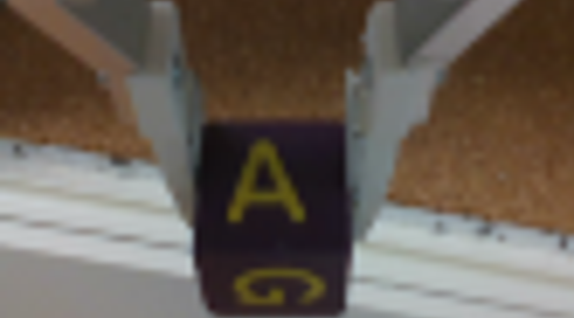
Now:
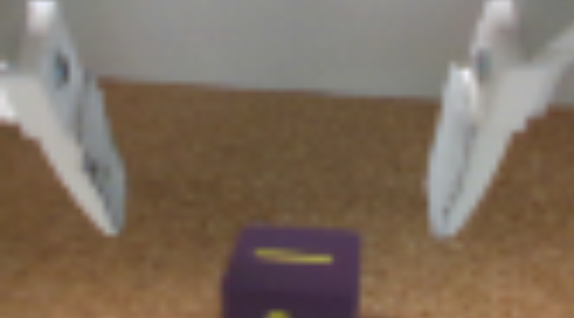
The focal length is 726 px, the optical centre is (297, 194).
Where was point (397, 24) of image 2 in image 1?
out of view
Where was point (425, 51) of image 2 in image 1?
out of view
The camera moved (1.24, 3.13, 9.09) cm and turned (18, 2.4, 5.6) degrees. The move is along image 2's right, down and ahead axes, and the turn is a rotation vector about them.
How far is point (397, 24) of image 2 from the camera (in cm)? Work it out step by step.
Same point in image 1: out of view, so can't triangulate
Depth ≈ 43.5 cm
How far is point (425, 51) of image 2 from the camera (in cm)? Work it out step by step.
Same point in image 1: out of view, so can't triangulate
Depth ≈ 44.2 cm
